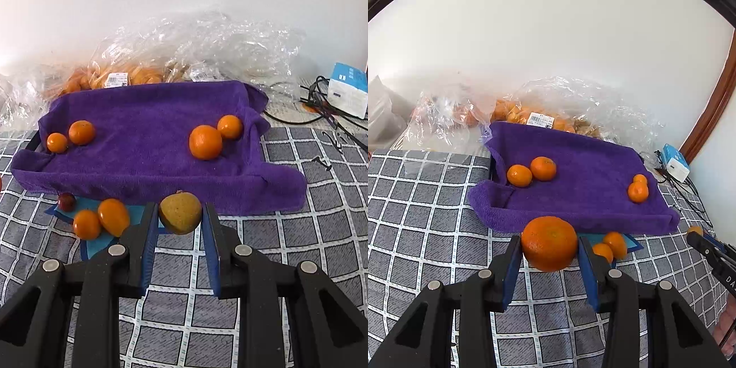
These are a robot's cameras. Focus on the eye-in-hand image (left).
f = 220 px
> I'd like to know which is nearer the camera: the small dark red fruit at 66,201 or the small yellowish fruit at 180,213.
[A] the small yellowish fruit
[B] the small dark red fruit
[A] the small yellowish fruit
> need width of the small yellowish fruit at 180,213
2.3cm
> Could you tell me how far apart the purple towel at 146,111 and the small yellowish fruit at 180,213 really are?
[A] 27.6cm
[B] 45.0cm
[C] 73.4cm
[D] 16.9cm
[A] 27.6cm
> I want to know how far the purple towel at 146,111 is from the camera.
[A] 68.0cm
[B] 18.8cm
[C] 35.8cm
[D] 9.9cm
[C] 35.8cm
